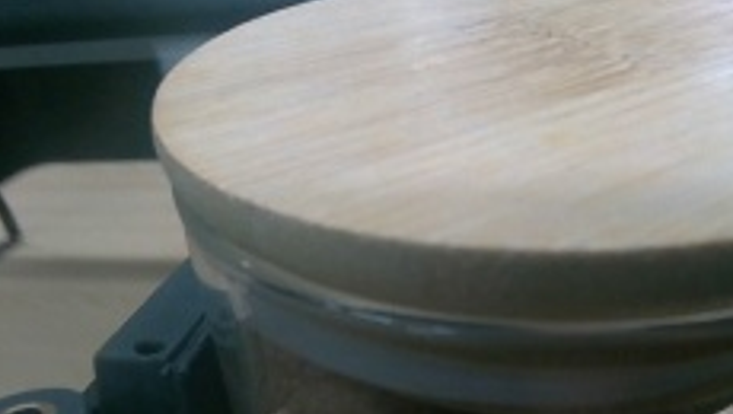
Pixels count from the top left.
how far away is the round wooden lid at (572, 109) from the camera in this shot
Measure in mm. 61 millimetres.
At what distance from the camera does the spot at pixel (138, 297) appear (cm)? 50.2 centimetres.
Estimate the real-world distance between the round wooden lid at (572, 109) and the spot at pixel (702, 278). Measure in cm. 2.2 centimetres.
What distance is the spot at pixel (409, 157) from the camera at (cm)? 5.6 centimetres.
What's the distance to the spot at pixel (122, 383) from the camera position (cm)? 7.4 centimetres.
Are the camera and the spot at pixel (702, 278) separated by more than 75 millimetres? Nope.
